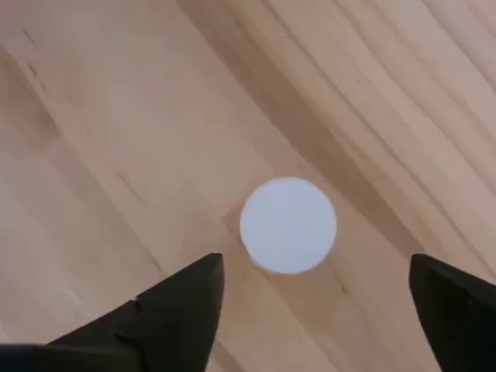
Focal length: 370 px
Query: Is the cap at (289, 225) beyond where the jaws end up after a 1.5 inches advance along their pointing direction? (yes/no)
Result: yes
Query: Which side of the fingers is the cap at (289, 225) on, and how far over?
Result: 0.4 inches to the left
